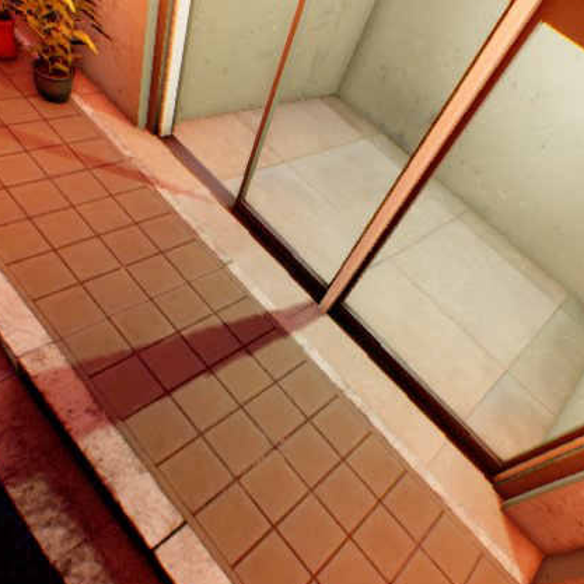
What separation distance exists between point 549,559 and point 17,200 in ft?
14.8

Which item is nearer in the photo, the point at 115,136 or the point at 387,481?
the point at 387,481

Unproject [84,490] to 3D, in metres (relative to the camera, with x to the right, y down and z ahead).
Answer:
(-1.19, 1.15, 2.42)

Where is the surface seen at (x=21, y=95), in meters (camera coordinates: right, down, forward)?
(-2.43, -1.74, 4.12)

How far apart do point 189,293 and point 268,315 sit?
62cm

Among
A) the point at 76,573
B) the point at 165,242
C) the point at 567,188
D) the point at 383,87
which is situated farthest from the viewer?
the point at 383,87

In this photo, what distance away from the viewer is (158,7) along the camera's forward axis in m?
3.72

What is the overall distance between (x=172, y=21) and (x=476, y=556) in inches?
177

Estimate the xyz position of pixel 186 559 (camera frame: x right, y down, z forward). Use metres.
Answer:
(-0.56, 1.42, 2.22)

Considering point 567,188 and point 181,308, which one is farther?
point 567,188

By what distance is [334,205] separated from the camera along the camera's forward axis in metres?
4.75

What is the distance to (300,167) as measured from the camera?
4.98 m

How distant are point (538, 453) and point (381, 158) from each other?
389 centimetres

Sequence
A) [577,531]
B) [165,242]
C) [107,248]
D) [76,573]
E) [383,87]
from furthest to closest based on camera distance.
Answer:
[383,87] → [165,242] → [107,248] → [577,531] → [76,573]

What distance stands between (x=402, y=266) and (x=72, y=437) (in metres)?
3.29

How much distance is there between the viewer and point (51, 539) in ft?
7.28

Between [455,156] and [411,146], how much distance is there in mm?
597

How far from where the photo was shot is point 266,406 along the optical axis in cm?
297

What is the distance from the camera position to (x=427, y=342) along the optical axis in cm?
394

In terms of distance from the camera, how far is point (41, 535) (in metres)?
2.22

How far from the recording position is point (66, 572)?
7.07 ft

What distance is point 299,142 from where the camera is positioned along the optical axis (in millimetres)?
5296

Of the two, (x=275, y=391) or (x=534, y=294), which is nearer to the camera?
(x=275, y=391)
